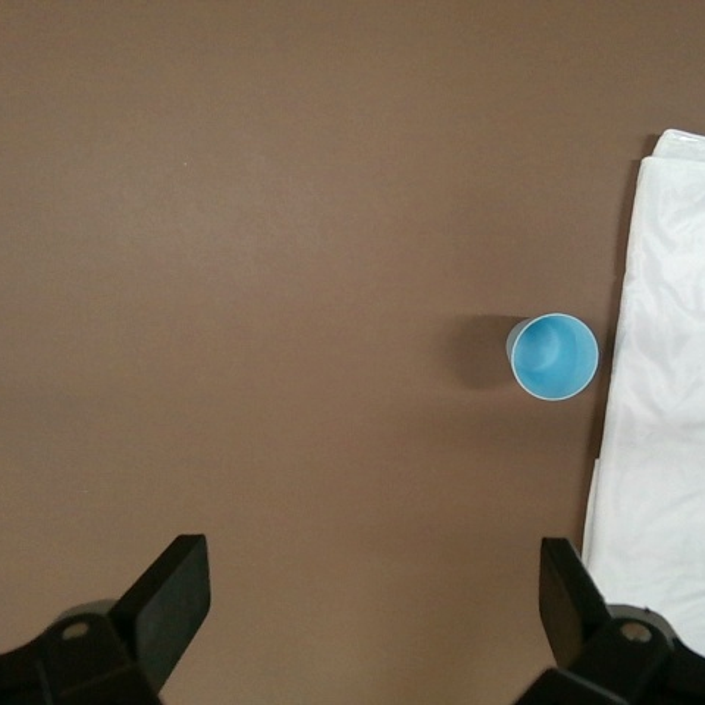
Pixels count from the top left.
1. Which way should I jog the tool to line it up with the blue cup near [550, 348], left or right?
The lateral correction needed for the blue cup near [550, 348] is to the right.
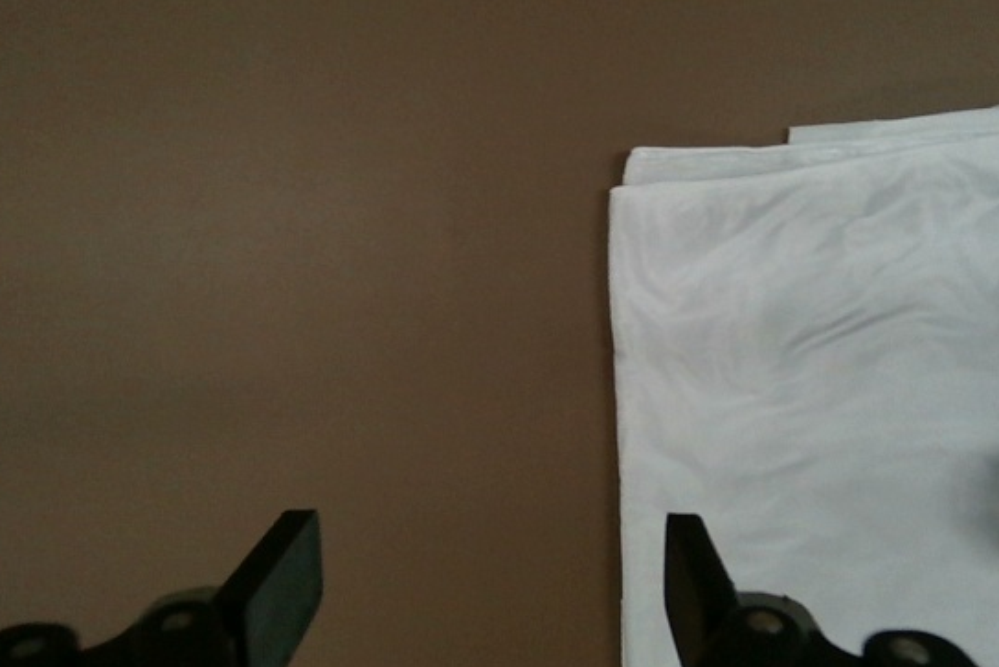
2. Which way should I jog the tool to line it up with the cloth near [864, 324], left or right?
The lateral correction needed for the cloth near [864, 324] is to the right.
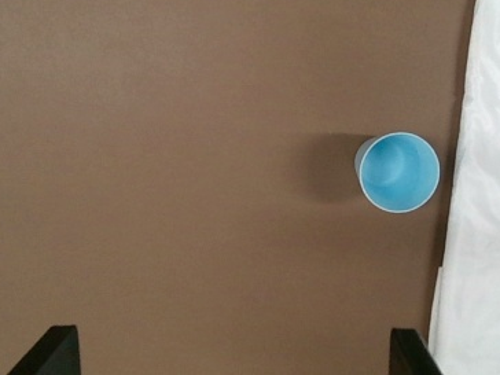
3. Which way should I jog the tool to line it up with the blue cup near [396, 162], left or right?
The lateral correction needed for the blue cup near [396, 162] is to the right.
